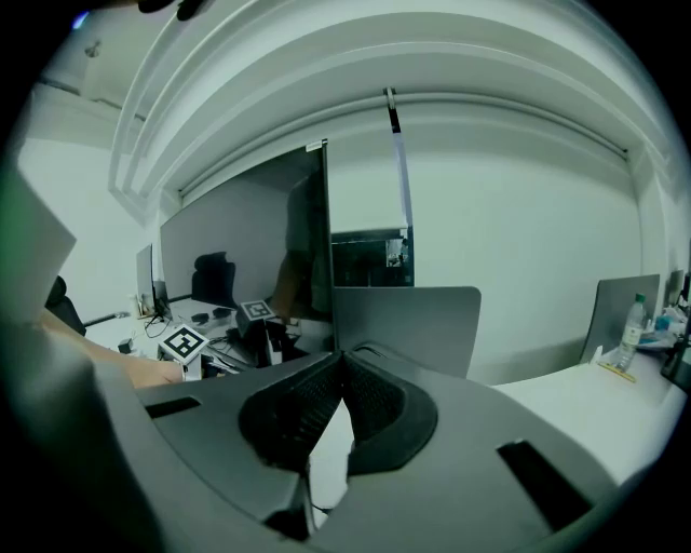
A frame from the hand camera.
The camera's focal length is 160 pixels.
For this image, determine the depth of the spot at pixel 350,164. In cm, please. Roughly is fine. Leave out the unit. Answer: 59
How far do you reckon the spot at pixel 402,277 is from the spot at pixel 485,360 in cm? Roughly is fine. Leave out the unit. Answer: 48
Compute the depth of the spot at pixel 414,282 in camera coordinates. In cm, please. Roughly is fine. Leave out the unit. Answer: 56
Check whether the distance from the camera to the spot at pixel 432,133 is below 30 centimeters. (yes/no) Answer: No
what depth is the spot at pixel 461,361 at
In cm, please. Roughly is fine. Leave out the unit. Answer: 27
